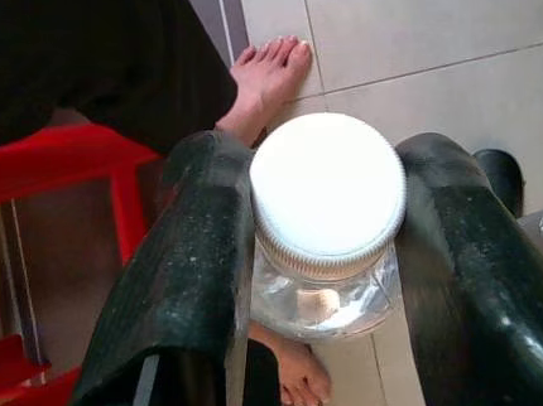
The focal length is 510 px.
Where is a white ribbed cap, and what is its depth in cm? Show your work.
Location: (327, 177)
Endpoints: (320, 114), (339, 278)
Apparent size = √((339 - 320)² + (278 - 114)²) = 165 px
True size ≈ 3.0 cm
Depth = focal length · true size / apparent size = 510 · 3.0 / 165 = 9.3 cm
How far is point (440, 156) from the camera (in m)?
0.085
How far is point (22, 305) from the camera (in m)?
0.804
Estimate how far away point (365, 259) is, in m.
0.082
